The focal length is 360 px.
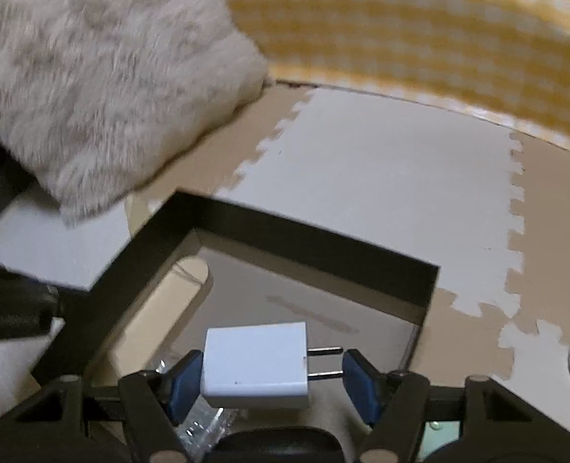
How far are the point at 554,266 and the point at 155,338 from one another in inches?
13.09

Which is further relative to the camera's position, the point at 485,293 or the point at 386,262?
the point at 485,293

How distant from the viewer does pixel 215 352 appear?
0.135m

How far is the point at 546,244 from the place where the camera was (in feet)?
0.869

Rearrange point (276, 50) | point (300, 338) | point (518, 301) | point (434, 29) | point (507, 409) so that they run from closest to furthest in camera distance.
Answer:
point (507, 409) → point (300, 338) → point (518, 301) → point (434, 29) → point (276, 50)

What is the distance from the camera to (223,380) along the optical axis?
12.5 centimetres

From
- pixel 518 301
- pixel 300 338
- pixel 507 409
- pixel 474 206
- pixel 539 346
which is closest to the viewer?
pixel 507 409

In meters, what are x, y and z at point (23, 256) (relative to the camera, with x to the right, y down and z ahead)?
(-0.306, 0.021, 0.339)

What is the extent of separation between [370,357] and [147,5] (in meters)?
0.405

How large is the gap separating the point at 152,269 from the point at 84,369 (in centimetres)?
9.2

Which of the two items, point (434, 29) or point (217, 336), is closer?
point (217, 336)

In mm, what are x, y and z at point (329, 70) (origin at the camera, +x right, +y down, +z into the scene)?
(65, -236, 485)

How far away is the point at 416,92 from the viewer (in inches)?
17.28

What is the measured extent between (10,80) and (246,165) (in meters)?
0.275

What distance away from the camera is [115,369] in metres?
0.220

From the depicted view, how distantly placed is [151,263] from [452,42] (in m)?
0.395

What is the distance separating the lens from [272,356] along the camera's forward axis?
0.430ft

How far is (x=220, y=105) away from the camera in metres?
0.412

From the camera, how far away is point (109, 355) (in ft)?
0.745

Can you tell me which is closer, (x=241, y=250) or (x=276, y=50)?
(x=241, y=250)

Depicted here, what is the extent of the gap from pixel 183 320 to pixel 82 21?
1.018 ft

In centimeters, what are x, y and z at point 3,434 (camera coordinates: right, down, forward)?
(-5.7, 3.9, 4.6)

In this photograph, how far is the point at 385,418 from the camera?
0.066 meters
